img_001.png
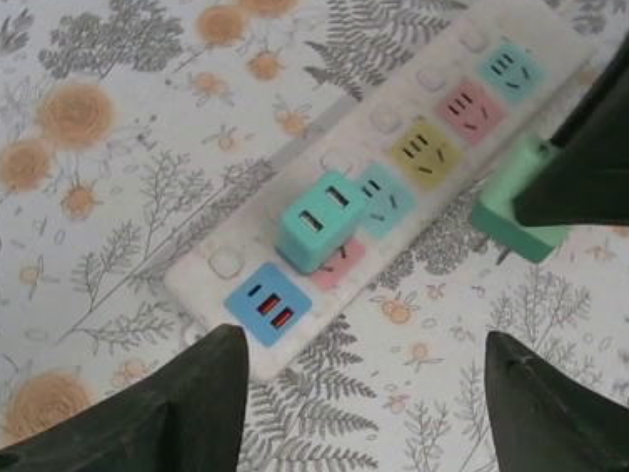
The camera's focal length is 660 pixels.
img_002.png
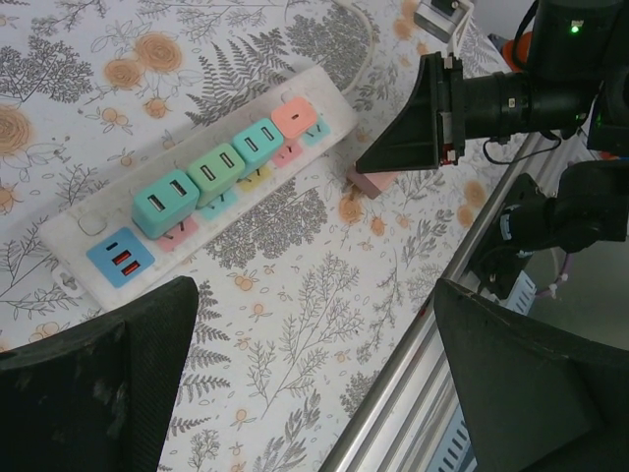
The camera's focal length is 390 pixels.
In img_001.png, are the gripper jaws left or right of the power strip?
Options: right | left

left

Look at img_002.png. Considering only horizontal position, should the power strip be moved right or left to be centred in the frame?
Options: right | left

right

